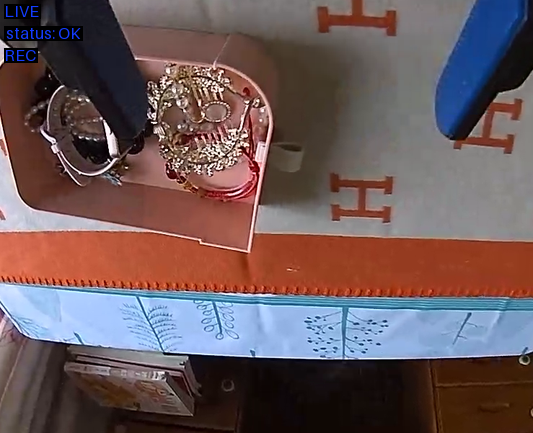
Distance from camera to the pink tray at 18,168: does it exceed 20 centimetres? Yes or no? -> yes
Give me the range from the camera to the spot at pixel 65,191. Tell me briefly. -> 31.0 centimetres or so.
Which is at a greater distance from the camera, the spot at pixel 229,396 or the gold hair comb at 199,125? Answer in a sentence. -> The farther one is the spot at pixel 229,396.
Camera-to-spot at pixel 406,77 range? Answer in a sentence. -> It's roughly 25.3 centimetres from the lens.
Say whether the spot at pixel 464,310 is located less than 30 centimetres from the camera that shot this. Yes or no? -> no
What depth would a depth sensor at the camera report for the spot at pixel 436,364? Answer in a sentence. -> It's roughly 108.5 centimetres from the lens.
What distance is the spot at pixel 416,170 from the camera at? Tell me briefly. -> Somewhere near 29.9 centimetres.
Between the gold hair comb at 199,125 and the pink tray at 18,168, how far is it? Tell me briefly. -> 13.5 centimetres or so.
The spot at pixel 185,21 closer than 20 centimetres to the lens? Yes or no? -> no
